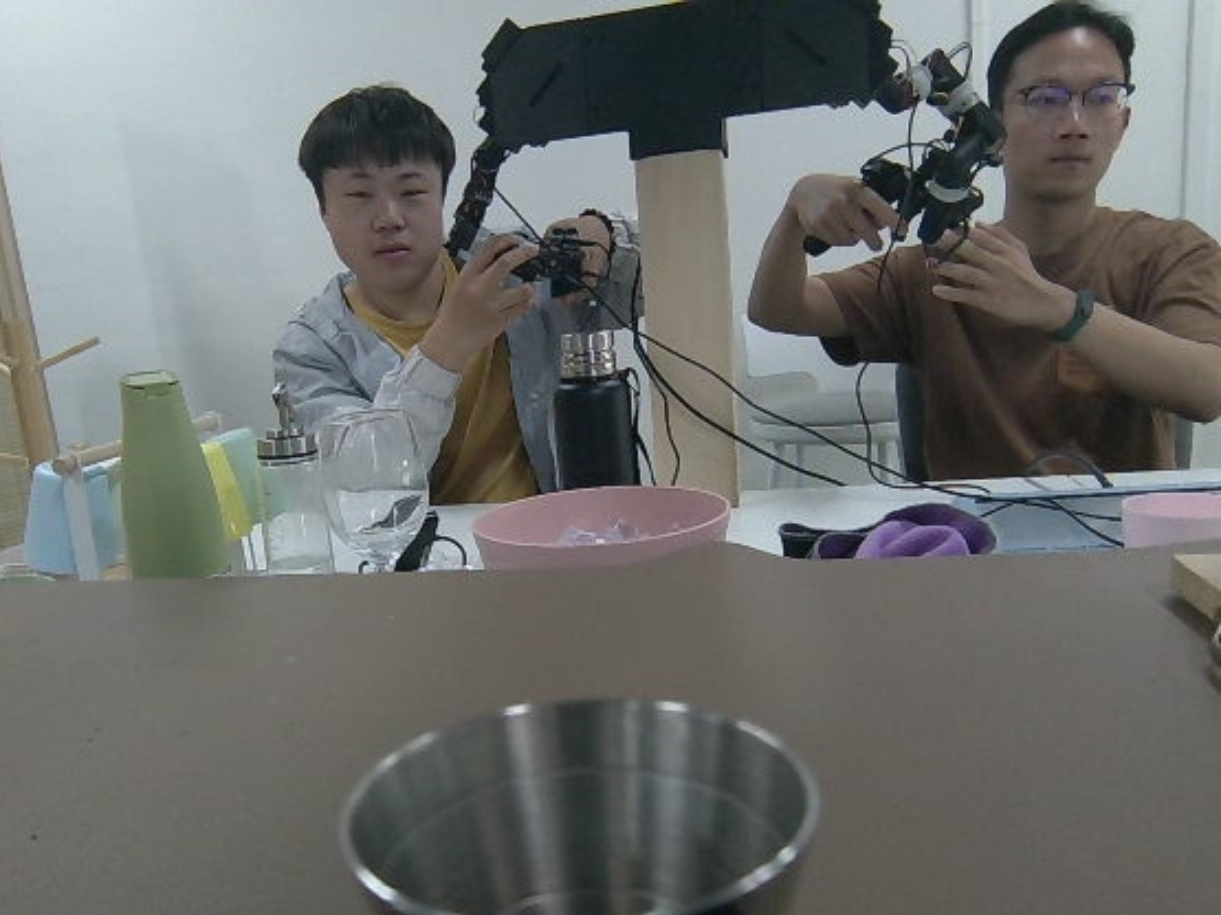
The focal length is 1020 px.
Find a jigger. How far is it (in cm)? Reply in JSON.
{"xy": [577, 869], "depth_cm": 12.4}
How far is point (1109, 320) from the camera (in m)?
1.204
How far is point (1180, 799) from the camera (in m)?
0.303
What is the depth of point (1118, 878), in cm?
26.8
